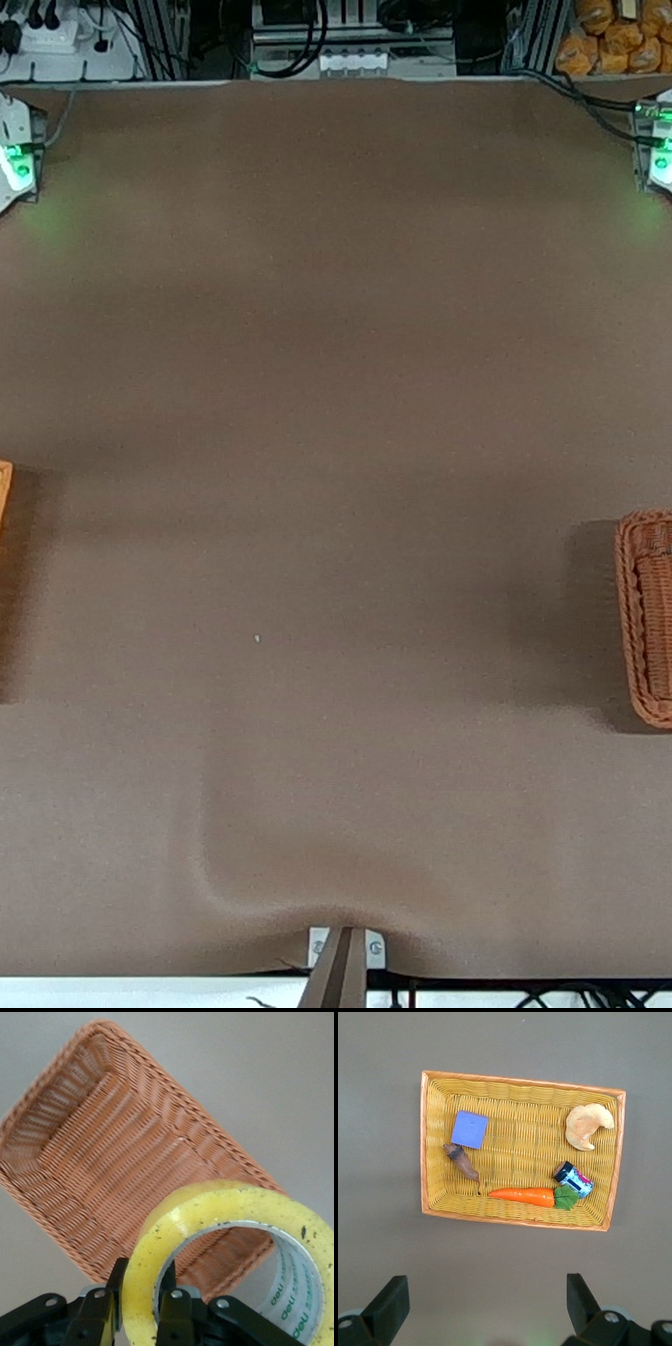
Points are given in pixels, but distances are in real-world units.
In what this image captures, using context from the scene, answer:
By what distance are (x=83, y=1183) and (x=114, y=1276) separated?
0.277m

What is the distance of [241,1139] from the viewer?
14.64 inches

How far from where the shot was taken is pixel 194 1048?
37.0cm

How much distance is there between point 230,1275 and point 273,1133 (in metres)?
0.195

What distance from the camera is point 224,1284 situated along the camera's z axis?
0.321 m

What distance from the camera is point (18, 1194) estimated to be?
34.3 centimetres

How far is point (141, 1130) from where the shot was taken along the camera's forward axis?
0.378m

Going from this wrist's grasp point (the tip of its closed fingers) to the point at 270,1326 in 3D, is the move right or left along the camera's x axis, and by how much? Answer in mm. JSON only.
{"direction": "right", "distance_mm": 51}

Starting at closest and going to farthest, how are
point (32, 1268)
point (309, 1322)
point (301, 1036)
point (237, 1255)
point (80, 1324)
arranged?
point (80, 1324), point (309, 1322), point (237, 1255), point (301, 1036), point (32, 1268)

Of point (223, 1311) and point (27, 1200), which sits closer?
point (223, 1311)

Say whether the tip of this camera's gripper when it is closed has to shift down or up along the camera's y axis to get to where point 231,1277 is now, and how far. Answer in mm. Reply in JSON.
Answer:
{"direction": "down", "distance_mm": 53}

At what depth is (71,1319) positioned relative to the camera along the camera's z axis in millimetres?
108

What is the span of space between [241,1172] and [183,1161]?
83 mm

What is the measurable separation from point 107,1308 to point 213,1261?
0.271 meters

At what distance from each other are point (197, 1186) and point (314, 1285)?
2.83 inches

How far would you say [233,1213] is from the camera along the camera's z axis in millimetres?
121

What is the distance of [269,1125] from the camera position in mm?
368

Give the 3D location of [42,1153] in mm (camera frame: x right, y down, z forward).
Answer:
(-185, -37, 393)

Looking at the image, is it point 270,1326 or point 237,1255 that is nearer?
point 270,1326

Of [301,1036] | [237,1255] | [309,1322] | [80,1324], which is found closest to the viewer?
[80,1324]

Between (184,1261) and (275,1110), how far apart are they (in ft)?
0.796

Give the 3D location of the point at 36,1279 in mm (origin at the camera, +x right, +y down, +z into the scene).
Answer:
(-206, 158, 416)

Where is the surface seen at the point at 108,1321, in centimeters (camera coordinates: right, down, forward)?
(-2.3, 5.5, 10.2)

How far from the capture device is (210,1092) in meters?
0.372

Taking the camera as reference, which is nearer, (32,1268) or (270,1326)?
(270,1326)

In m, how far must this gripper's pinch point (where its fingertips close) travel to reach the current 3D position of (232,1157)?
0.201

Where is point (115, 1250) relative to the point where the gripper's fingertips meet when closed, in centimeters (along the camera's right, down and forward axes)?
(-6.1, 3.9, 22.0)
